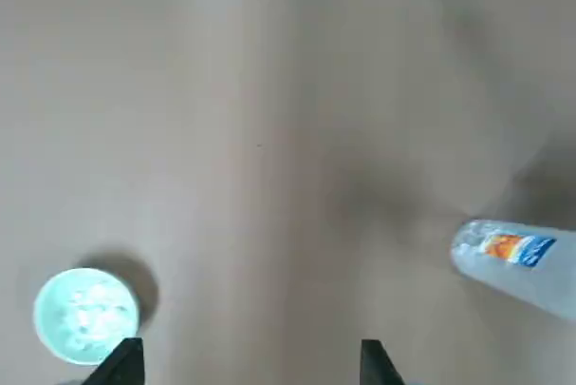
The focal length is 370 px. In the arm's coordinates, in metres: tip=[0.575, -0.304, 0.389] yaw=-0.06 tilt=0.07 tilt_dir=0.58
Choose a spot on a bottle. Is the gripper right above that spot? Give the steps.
Bottle: at (526, 261)
Spot straight below the gripper: (257, 236)
Gap right in the image ≈ 0.293 m
Gap up in the image ≈ -0.011 m
Image right, in the arm's axes = (cos(yaw), sin(yaw)) = (cos(-0.06), sin(-0.06)) = (0.998, -0.060)
Image up, in the arm's axes = (-sin(yaw), cos(yaw)) = (0.060, 0.998)
Move = gap right * image right + gap up * image up = 0.293 * (0.998, -0.060) + (-0.011) * (0.060, 0.998) = (0.292, -0.029) m
Goal = tip + move = (0.575, -0.304) + (0.292, -0.029) = (0.867, -0.333) m
Distance to move = sqrt(0.292^2 + (-0.029)^2) = 0.293 m
Lined up (within 0.02 m)? 0.293 >= 0.02, so no
